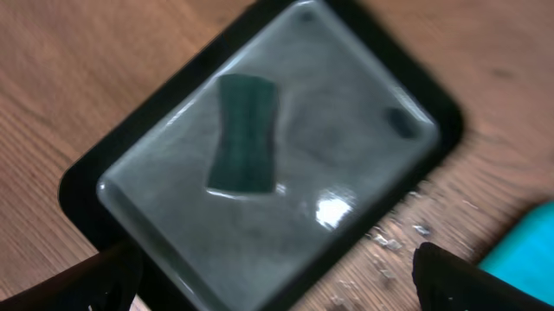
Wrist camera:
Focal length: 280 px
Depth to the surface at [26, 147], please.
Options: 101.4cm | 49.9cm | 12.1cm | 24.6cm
24.6cm
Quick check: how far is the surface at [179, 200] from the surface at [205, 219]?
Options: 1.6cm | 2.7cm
2.7cm
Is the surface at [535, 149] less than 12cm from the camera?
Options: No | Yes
No
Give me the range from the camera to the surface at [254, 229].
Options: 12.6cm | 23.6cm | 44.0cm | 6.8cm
23.6cm
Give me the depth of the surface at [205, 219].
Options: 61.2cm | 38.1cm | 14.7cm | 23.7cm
23.7cm
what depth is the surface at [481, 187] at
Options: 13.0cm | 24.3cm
24.3cm
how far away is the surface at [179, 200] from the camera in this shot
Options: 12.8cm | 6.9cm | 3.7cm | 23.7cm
23.7cm
